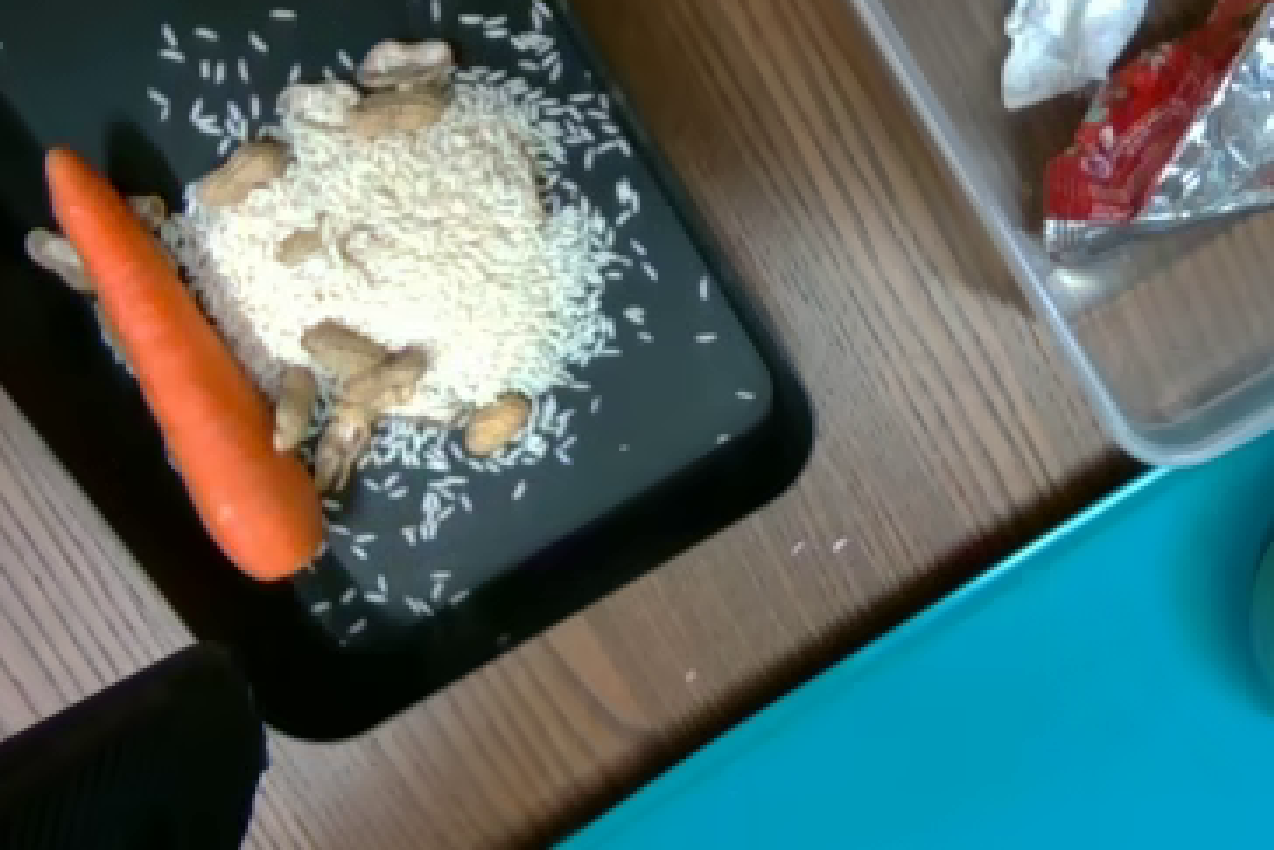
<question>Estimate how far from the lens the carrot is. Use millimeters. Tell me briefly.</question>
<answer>Roughly 324 millimetres.</answer>
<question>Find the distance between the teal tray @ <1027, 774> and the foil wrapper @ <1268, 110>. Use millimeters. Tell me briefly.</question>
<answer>That's roughly 234 millimetres.</answer>
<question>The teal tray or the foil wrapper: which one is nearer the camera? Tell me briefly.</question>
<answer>The foil wrapper.</answer>
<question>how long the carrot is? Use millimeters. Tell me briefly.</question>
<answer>Best guess, 127 millimetres.</answer>
